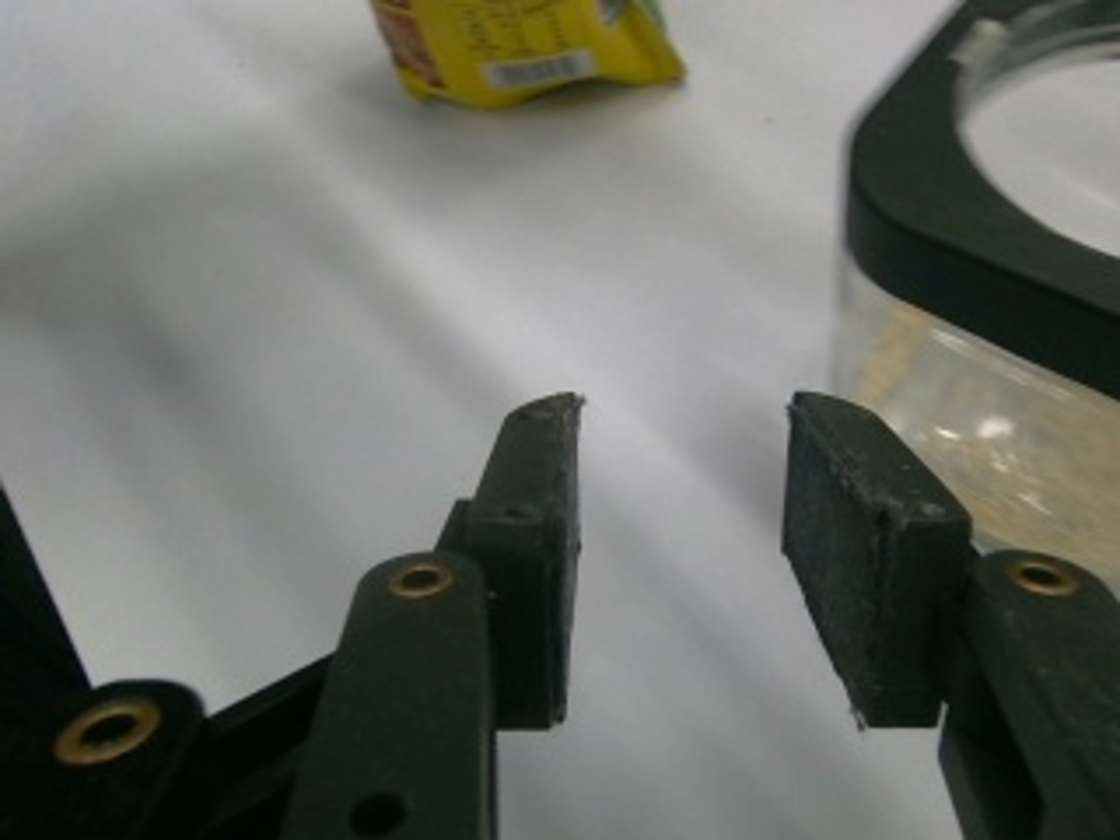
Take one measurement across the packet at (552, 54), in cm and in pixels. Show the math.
Real size ≈ 8.8 cm
Edges: (393, 54), (673, 54)
Size in pixels = 673 − 393 = 280 px
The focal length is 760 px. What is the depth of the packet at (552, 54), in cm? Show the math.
Distance from the camera = focal length × real size ÷ size in pixels = 760 × 8.8 ÷ 280 = 23.9 cm
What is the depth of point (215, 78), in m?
0.302
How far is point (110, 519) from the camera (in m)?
0.206
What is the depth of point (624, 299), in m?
0.206
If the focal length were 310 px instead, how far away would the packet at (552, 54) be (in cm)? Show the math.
Distance from the camera = focal length × real size ÷ size in pixels = 310 × 8.8 ÷ 280 = 9.7 cm
